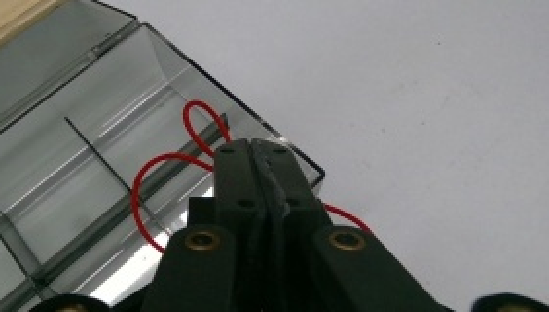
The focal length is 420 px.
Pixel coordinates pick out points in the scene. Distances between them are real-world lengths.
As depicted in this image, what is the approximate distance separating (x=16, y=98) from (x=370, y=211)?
0.200 metres

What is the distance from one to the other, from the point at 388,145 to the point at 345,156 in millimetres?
24

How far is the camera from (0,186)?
0.202m

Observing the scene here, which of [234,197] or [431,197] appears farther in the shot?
[431,197]

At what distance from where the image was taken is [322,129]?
0.235 metres

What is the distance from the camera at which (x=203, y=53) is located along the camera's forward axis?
259 mm

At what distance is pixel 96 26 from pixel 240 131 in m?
0.108

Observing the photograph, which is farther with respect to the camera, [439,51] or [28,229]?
[439,51]

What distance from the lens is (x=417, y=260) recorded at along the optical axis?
0.205 metres

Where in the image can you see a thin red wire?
(137,195)

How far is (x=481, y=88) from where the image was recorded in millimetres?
249

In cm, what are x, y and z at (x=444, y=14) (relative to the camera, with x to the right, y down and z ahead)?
(10.2, -8.5, 27.3)

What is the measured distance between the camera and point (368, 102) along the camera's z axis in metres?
0.244

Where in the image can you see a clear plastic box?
(2, 182)

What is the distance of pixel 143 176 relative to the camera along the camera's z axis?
20.6cm

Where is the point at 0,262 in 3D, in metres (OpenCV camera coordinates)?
(-0.137, 0.053, 0.194)

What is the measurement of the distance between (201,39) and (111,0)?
7.5 cm

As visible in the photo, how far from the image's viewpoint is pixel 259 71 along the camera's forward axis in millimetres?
253

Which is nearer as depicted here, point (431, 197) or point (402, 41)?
point (431, 197)
